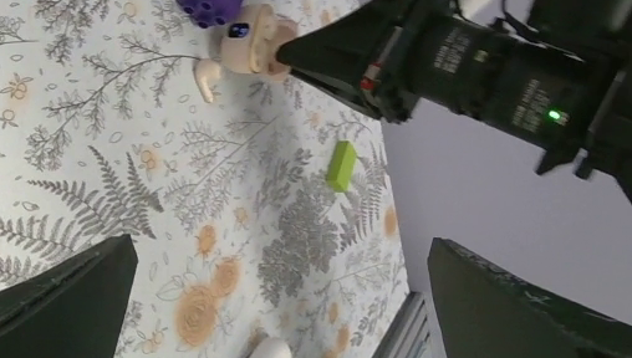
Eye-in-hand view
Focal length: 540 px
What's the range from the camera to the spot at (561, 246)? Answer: Roughly 677 millimeters
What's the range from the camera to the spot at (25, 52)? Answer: Roughly 272 millimeters
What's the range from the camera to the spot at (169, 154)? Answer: Roughly 364 millimeters
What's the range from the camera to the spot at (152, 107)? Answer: Roughly 349 millimeters
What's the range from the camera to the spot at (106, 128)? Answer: Roughly 317 millimeters
